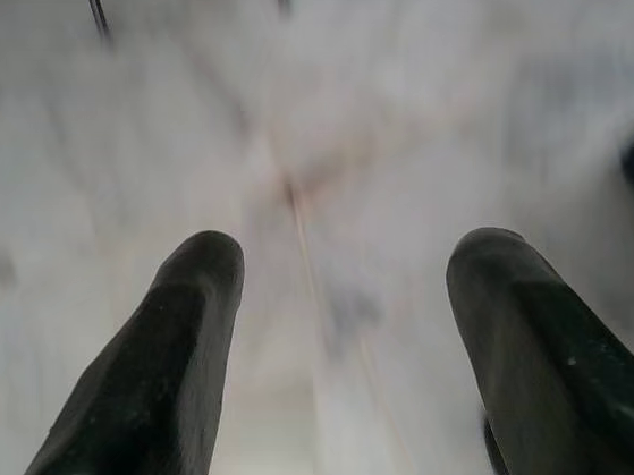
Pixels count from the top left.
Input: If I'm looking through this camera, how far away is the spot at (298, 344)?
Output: 68.9 centimeters
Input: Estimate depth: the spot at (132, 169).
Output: 83.9 centimeters
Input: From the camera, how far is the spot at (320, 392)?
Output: 66.5 centimeters
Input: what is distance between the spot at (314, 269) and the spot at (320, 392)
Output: 18.7 centimeters
